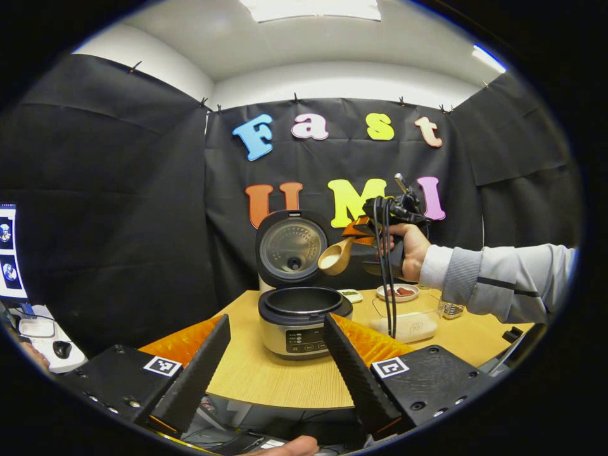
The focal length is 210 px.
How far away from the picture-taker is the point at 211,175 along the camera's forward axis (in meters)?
1.042

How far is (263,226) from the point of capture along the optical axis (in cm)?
51.0

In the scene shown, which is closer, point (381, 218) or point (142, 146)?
point (381, 218)

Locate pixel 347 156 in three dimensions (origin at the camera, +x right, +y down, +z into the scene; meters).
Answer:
(0.258, -0.469, 1.083)

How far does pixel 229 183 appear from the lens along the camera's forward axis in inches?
41.65

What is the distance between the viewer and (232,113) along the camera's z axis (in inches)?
43.14

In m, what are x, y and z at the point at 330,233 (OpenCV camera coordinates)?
(0.073, 0.017, 0.551)

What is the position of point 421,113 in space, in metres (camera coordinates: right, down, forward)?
(0.882, -0.934, 1.054)

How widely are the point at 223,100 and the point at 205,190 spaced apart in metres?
0.861

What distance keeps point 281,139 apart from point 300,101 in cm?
38.0

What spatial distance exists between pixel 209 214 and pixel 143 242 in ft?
1.413

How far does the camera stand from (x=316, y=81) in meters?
1.131

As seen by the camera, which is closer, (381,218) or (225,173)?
(381,218)

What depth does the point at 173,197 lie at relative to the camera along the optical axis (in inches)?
32.35

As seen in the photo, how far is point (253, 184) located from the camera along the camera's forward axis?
3.516 feet

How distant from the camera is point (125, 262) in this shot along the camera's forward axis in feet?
1.828

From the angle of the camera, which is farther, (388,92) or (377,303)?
(388,92)

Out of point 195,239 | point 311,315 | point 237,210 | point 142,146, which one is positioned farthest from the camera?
point 237,210

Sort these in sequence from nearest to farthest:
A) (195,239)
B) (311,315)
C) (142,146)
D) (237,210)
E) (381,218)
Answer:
(381,218), (311,315), (142,146), (195,239), (237,210)

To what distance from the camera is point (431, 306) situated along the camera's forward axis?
605 millimetres

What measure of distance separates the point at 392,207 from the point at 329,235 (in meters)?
0.235

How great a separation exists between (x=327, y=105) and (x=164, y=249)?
4.404 ft

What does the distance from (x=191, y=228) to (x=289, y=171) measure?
637mm
